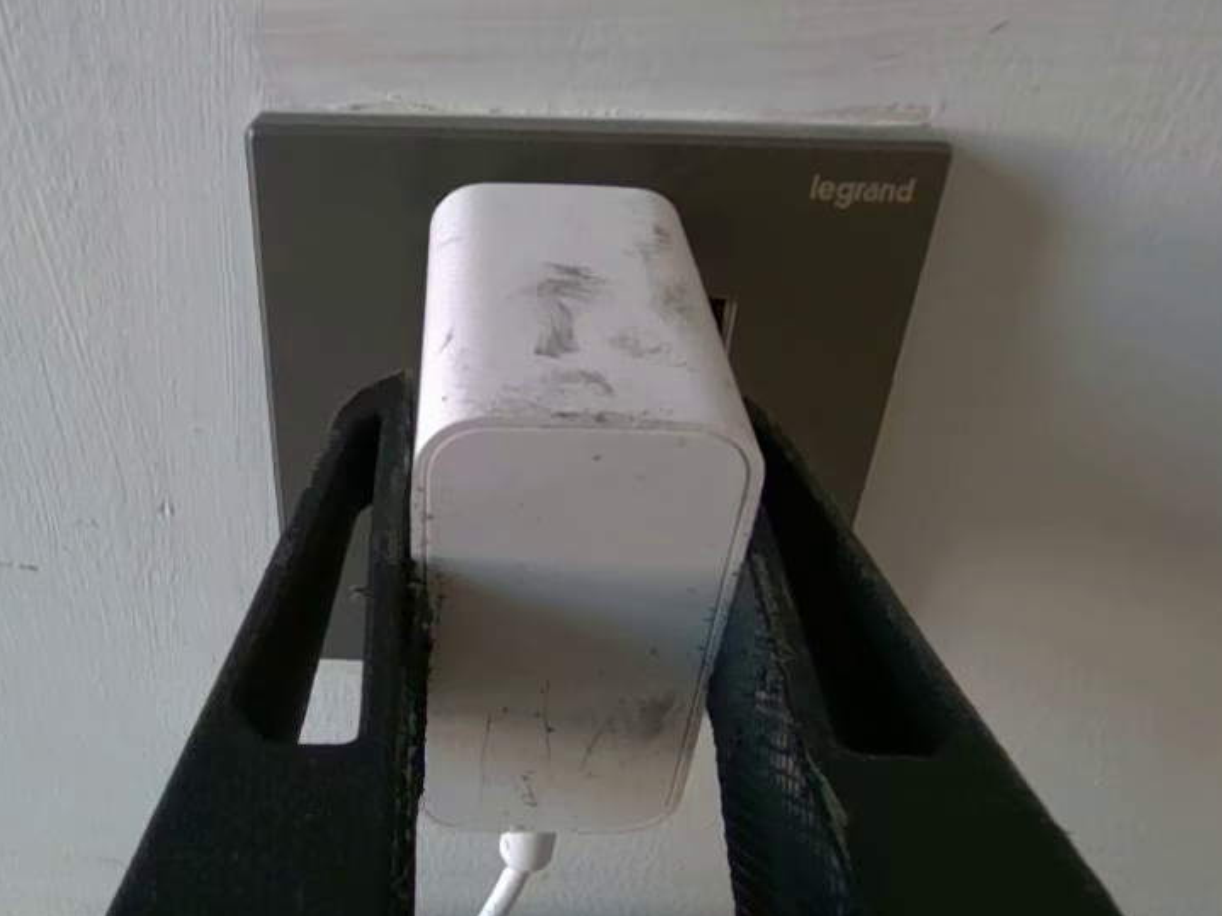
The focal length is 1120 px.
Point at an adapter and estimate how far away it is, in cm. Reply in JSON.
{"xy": [578, 500], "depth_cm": 9.6}
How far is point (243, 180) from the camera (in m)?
0.155
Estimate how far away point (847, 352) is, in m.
0.156
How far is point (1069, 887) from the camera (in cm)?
6.7
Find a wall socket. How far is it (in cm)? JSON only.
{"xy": [848, 279], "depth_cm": 15.1}
